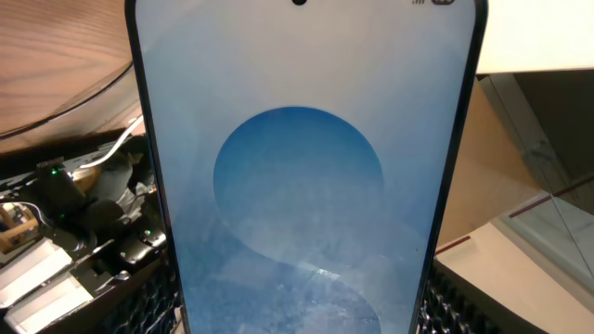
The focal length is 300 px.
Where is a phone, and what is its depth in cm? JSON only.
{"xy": [306, 93], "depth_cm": 6.9}
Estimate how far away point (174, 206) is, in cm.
8.0
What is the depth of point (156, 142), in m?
0.07
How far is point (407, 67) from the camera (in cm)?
6.6
